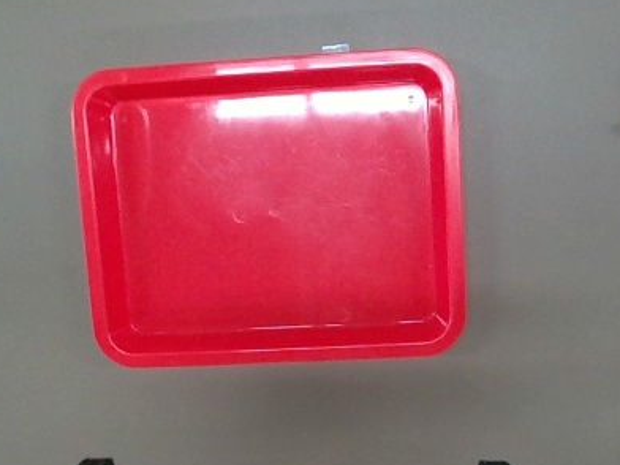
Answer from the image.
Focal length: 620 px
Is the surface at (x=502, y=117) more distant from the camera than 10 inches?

Yes.

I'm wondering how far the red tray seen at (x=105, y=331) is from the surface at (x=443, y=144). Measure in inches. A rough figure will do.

Roughly 14 inches.

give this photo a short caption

red plastic tray on a grey surface

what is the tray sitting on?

a plain grey surface

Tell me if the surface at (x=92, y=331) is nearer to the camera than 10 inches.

No.

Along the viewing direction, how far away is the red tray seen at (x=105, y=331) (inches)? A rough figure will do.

Roughly 23 inches.

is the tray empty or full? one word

empty

